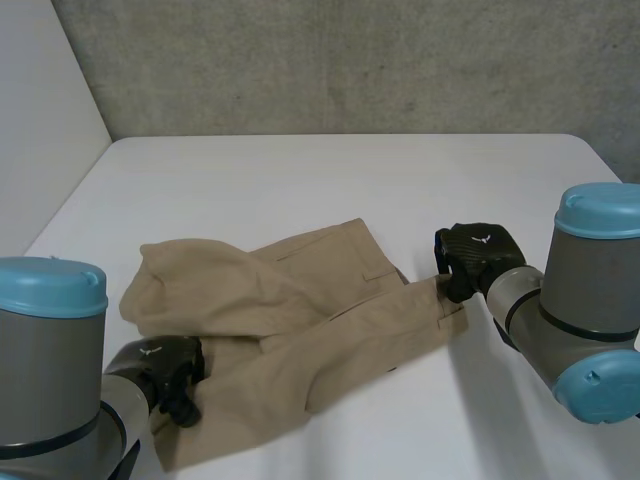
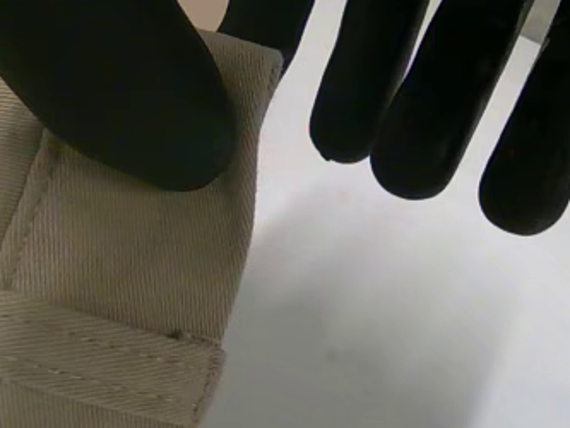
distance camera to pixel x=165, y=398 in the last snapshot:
4.6 in.
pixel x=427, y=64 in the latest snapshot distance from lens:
4.8 in.
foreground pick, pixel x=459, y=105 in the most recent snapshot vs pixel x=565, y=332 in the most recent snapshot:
Pixel x=459, y=105 in the most recent snapshot.
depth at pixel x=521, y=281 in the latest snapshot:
10.4 in.
